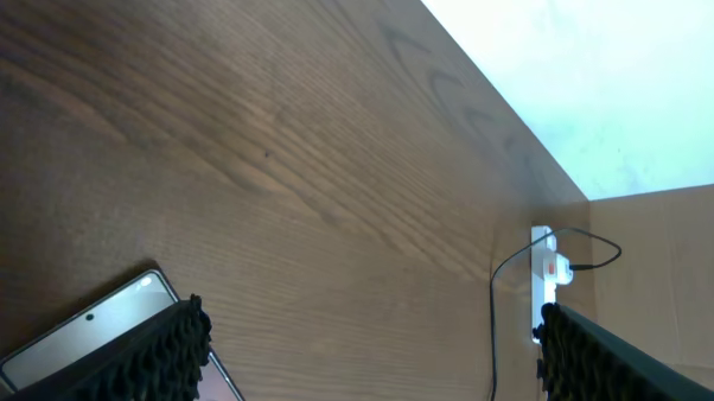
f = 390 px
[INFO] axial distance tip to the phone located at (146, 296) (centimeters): 10.5
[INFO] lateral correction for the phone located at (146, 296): left
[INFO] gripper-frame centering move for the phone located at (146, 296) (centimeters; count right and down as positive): [-14.0, 8.5]
